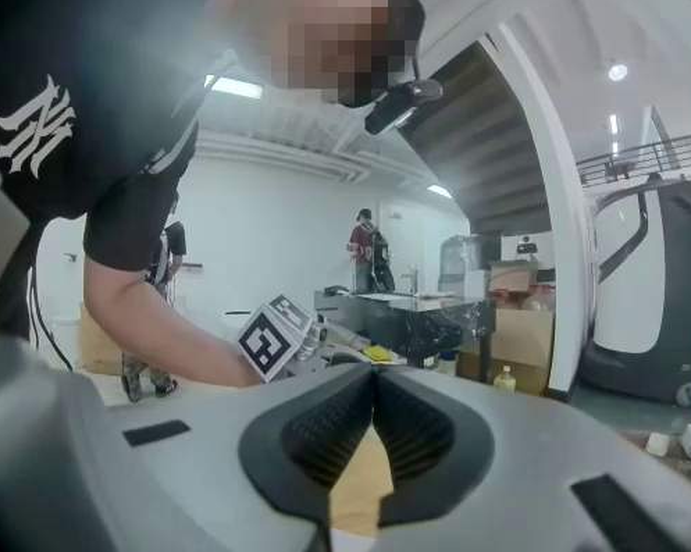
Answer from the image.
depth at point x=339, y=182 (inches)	125.3
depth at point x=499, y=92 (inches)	44.1
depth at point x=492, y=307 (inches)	30.0
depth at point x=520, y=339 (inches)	30.8
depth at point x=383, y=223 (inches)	139.5
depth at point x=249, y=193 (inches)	103.0
